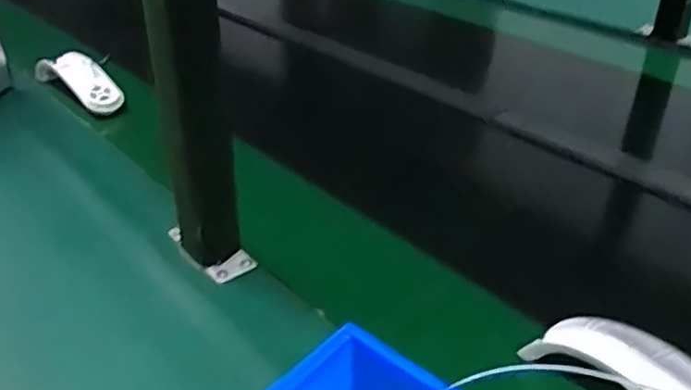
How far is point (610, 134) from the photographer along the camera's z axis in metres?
1.199

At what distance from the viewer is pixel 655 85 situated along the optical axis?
3.738ft

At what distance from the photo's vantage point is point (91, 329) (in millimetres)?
688

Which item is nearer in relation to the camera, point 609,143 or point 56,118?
point 56,118

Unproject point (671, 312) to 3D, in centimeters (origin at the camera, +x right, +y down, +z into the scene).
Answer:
(55.2, 20.0, 115.1)

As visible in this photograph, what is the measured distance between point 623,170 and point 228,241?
84.4cm

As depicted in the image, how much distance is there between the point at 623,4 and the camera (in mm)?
2145

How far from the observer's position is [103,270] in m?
0.656

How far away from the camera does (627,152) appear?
1188 mm

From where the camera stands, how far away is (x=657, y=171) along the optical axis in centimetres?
115.0

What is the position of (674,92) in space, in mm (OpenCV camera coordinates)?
(543, -170, 1118)

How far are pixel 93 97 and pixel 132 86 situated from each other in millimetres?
54

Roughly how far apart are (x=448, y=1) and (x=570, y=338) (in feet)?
4.049

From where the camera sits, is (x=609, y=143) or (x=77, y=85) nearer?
(x=77, y=85)

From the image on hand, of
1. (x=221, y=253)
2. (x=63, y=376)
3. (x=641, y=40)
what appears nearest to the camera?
(x=221, y=253)

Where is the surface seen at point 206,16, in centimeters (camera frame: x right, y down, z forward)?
(-12.9, -16.6, 60.9)

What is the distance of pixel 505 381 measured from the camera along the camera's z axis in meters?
0.465

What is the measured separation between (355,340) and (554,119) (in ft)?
3.050

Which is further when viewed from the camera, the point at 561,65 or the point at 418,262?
the point at 561,65

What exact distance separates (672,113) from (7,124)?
102.6 centimetres

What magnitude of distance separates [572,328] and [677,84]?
762mm

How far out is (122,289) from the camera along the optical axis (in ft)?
2.155

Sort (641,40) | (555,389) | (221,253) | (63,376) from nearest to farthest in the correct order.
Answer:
(555,389) < (221,253) < (63,376) < (641,40)
